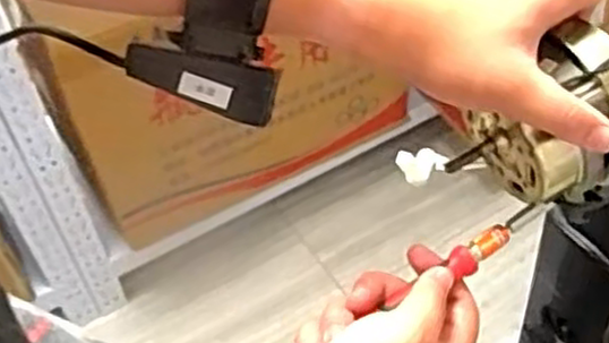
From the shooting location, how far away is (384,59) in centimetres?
39.7

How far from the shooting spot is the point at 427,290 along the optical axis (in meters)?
0.393

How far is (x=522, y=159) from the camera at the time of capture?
1.389 ft

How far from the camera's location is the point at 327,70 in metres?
1.441

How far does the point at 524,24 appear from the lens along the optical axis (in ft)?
1.282

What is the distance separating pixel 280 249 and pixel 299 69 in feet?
1.364

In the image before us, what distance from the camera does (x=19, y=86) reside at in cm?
119.0

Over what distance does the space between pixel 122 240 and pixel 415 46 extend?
3.849ft

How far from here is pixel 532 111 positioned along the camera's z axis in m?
0.385

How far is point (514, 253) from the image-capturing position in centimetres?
156.6

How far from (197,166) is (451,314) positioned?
105.7 cm

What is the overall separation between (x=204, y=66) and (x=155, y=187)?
1034 mm

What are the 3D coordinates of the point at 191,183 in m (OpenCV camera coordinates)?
(-0.185, 0.022, 1.456)

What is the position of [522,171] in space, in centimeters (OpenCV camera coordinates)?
(11.4, 0.0, 42.8)

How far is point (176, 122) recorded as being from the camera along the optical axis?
1.364 metres

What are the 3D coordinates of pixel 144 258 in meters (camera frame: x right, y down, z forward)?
(-0.279, 0.156, 1.544)
